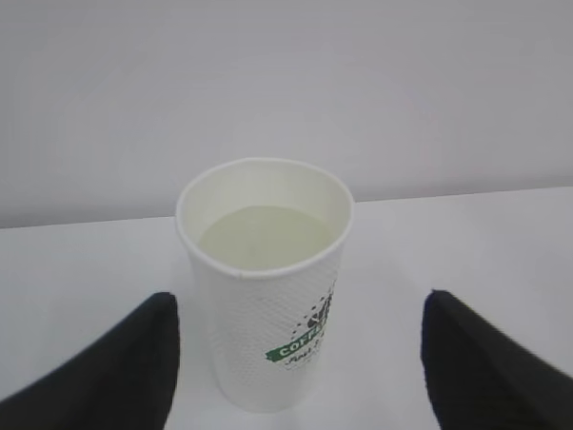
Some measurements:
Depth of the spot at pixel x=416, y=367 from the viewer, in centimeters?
It's about 27.7 centimeters away.

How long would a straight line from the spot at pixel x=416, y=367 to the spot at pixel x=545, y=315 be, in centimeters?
I'd say 10.4 centimeters.

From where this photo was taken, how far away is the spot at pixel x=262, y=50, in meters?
Depth: 0.340 meters.

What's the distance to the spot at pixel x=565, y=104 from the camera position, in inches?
The depth is 16.3 inches.

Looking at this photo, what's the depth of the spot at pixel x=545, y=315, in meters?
The depth is 0.312 meters.

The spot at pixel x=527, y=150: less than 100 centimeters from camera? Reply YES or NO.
YES

